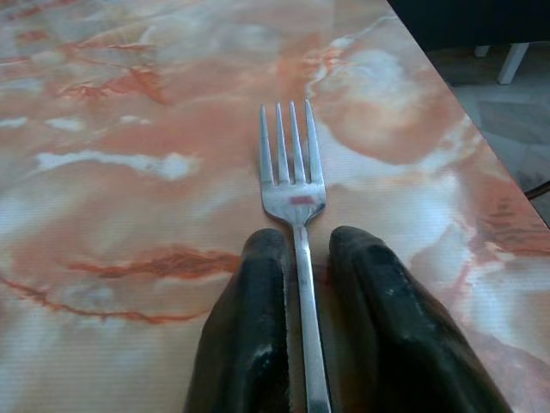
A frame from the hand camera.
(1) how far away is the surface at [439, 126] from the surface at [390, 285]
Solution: 108 mm
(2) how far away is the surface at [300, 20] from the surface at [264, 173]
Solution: 158 mm
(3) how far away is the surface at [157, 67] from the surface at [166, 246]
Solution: 138 mm
